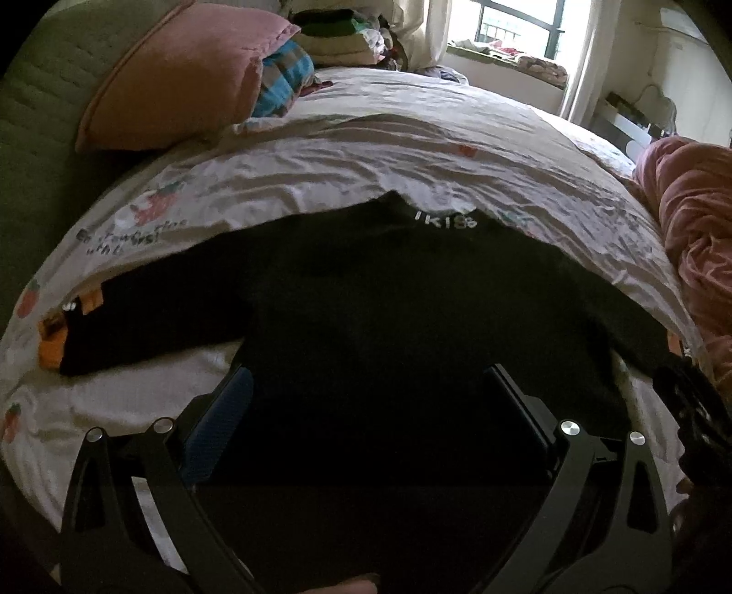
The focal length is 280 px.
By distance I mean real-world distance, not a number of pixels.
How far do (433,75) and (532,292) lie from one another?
219.8cm

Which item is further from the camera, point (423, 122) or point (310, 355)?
point (423, 122)

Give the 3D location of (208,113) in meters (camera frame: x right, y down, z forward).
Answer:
(-0.320, -0.364, 0.423)

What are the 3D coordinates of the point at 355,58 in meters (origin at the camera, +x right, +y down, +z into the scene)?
(-0.056, -1.333, 1.201)

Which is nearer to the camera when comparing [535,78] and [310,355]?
[310,355]

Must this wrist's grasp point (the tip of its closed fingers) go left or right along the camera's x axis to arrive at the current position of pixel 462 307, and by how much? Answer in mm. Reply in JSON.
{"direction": "right", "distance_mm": 96}

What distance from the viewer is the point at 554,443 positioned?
6.0 cm

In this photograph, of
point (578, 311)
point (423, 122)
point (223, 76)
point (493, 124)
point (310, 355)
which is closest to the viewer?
point (310, 355)

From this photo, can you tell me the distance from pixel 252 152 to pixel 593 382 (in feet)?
2.08

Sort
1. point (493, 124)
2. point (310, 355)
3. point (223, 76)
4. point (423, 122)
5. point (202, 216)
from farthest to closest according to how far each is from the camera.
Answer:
1. point (493, 124)
2. point (423, 122)
3. point (223, 76)
4. point (202, 216)
5. point (310, 355)

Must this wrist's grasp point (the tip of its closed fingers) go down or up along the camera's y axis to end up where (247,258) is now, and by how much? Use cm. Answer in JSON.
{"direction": "up", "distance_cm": 7.1}

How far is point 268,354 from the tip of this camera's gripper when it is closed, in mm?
124

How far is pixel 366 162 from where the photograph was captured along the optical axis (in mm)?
448

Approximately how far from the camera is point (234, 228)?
32.5cm

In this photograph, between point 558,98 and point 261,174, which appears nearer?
point 261,174

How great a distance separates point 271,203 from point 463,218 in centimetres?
26.4

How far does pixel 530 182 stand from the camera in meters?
0.47

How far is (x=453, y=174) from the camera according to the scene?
45.7cm

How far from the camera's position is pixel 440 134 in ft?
1.80

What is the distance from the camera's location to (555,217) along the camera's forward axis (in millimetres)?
394

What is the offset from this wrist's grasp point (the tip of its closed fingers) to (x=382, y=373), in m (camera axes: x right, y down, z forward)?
(0.014, 0.032, 0.092)

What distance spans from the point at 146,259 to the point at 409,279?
33.1 cm

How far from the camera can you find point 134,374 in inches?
7.82

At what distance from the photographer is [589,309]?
278 millimetres

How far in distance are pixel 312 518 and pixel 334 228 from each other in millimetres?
296

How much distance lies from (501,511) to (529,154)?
765 mm

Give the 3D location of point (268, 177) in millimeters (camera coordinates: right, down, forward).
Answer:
(-152, -180, 399)
